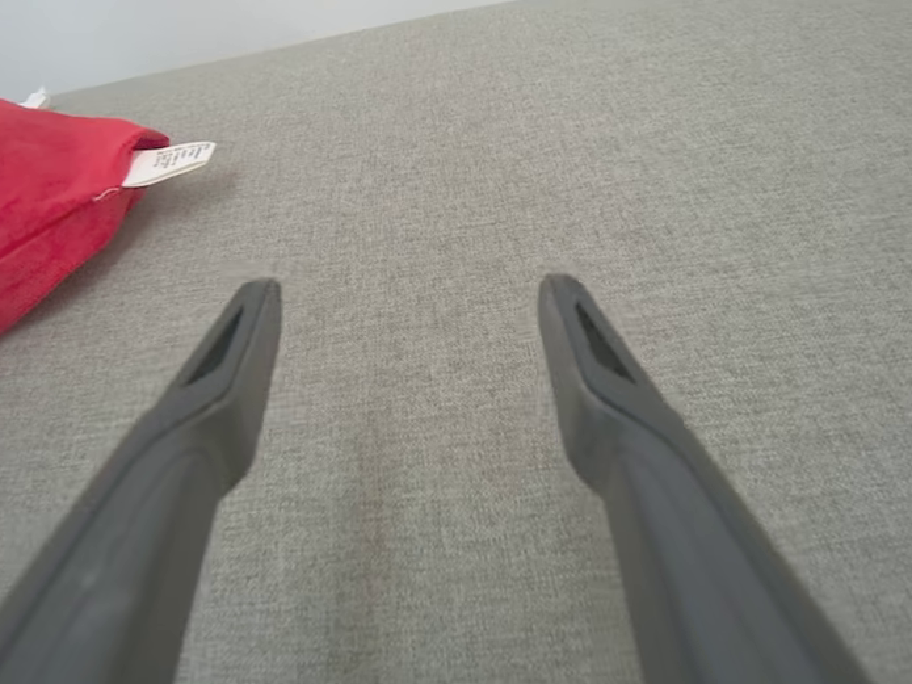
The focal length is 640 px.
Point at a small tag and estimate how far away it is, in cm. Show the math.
Position in the image: (177, 159)
Edges: (129, 170), (211, 157)
Span in the image = √((211 − 129)² + (170 − 157)²) = 83 px
Real span ≈ 3.2 cm
Distance from the camera = focal length × real span ÷ span in the image = 640 × 3.2 ÷ 83 = 24.7 cm
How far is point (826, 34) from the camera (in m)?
0.28
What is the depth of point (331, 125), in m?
0.29
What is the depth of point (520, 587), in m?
0.13
